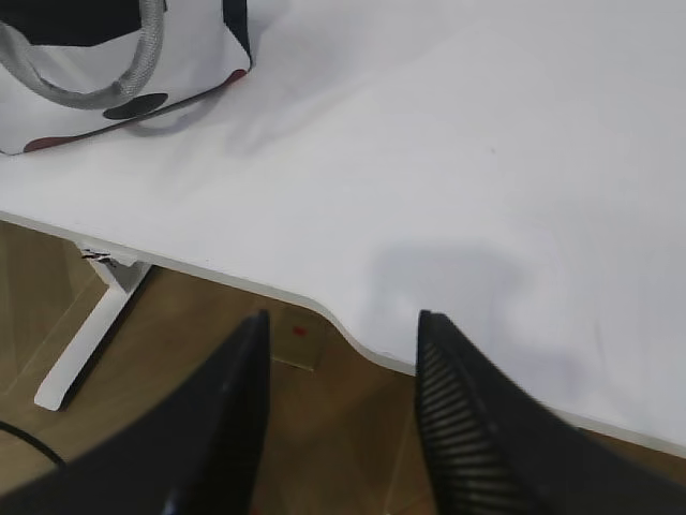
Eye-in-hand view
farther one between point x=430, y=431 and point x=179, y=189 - point x=179, y=189
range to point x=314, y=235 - 15.5in
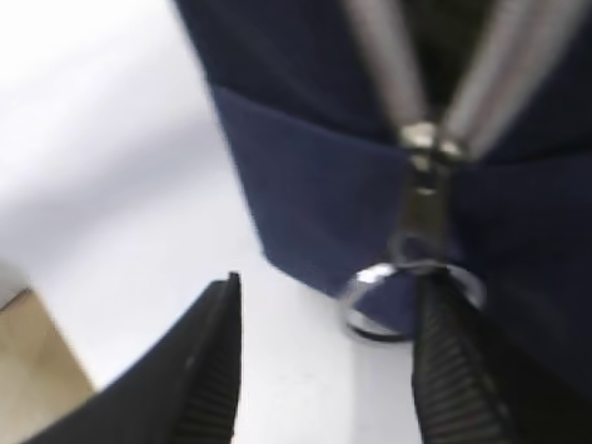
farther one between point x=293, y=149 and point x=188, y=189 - point x=188, y=189
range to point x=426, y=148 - 3.8in
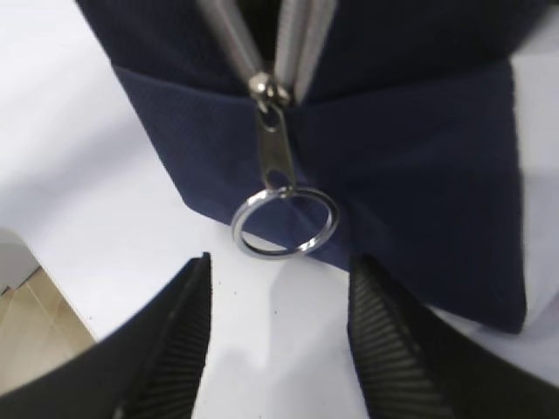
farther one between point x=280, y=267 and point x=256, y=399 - point x=280, y=267
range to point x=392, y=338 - 3.2in
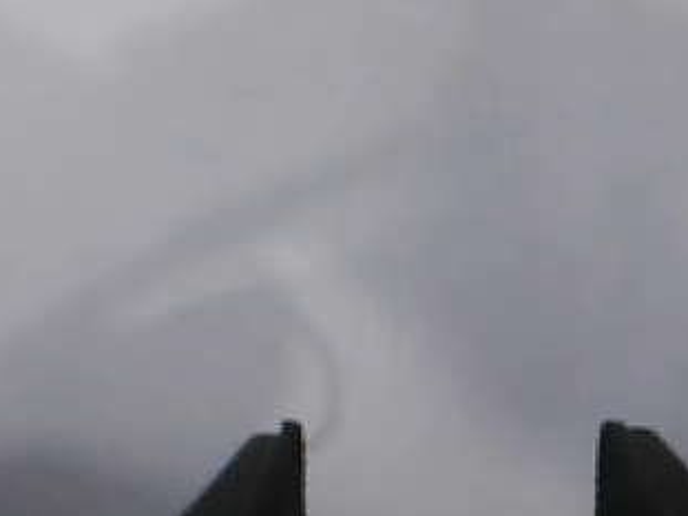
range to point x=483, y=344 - 10.2in
